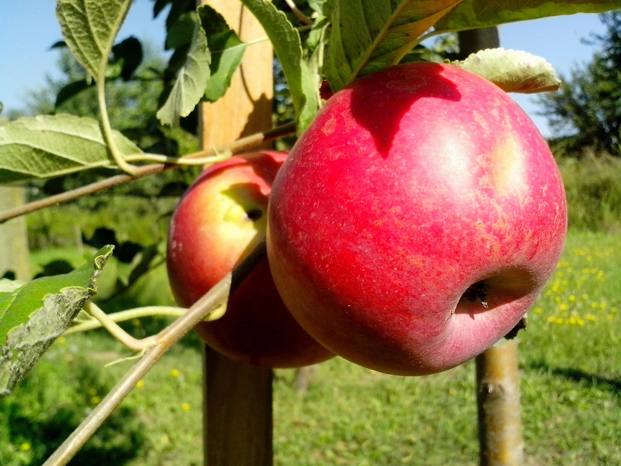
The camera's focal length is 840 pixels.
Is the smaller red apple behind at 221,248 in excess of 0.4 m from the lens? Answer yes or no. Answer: no
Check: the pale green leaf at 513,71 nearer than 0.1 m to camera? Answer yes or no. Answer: no
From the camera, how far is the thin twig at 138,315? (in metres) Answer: 0.232 m
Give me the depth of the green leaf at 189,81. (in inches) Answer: 10.0 in
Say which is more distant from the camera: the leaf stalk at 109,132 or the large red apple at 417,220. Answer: the leaf stalk
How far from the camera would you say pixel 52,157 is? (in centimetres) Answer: 26.4 cm
